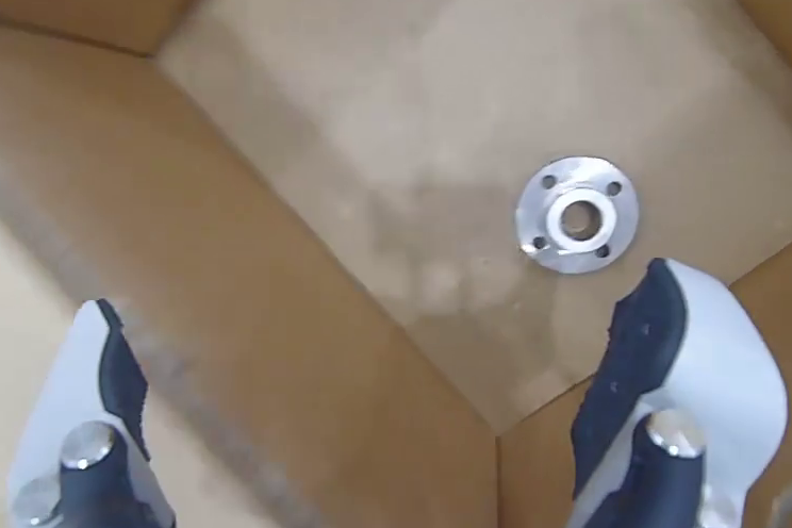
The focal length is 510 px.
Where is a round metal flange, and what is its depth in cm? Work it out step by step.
Pixel: (578, 211)
Edges: (515, 215), (638, 215)
Size in the image = 638 - 515 = 123 px
Physical size ≈ 5.8 cm
Depth = focal length * physical size / size in the image = 510 * 5.8 / 123 = 24.0 cm
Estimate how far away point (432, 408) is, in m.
0.253
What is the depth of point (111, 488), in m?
0.076
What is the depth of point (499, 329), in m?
0.273
